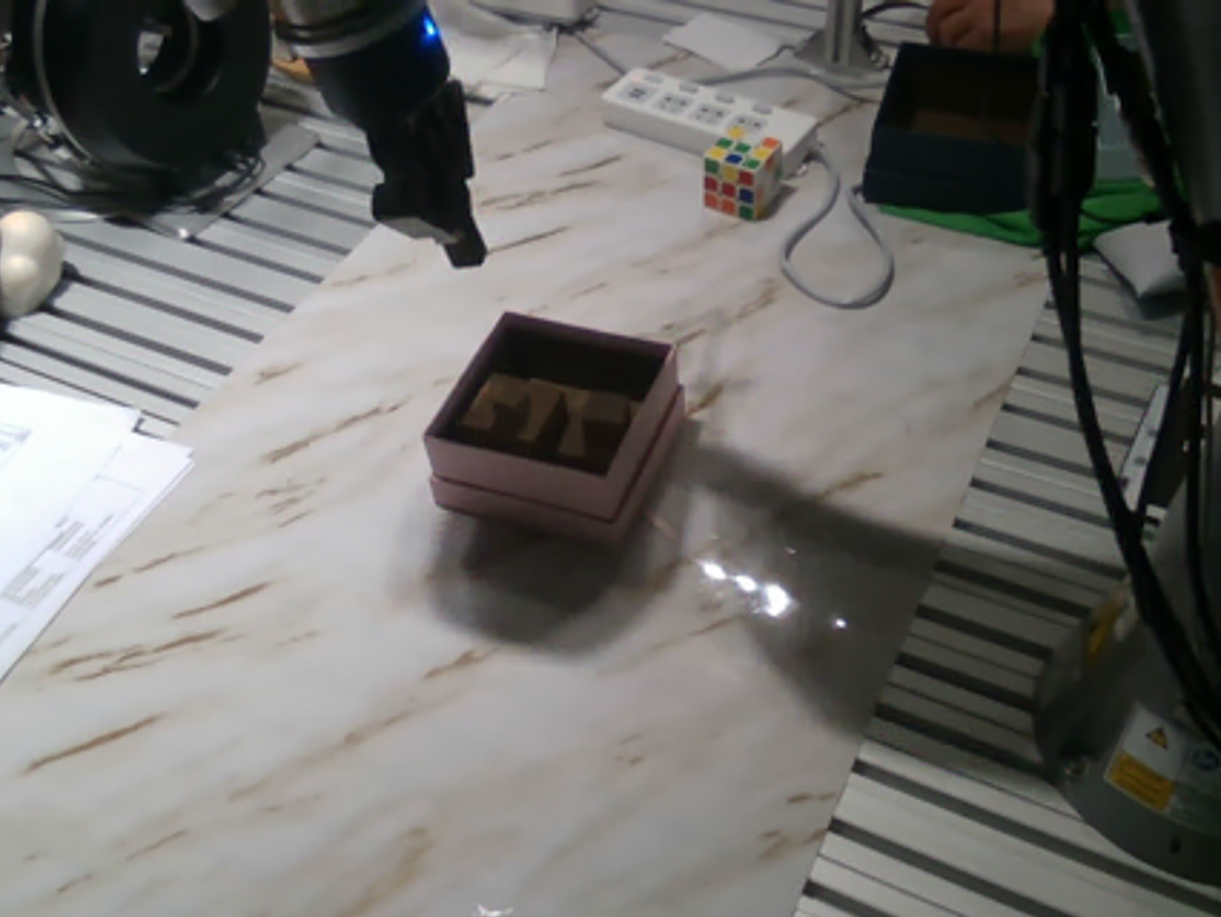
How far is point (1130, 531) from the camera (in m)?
0.729
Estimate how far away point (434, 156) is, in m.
0.772
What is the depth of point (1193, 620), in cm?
68.5
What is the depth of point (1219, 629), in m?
0.676
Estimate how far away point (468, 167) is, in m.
0.830
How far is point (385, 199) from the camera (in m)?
0.750
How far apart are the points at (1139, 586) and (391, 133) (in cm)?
48.4
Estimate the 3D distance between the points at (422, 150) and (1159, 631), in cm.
49.4
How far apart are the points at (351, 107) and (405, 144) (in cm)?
3.6
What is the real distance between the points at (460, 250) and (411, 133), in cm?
9.0
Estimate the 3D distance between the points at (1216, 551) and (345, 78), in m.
0.527
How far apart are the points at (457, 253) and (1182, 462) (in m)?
0.446
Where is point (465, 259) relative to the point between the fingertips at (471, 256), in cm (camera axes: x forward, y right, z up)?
-2.2, -0.1, -0.6
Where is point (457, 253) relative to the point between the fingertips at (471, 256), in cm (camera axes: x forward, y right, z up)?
-2.4, -0.6, -0.3
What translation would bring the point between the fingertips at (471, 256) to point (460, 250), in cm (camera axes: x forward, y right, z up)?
-2.6, -0.4, -0.2
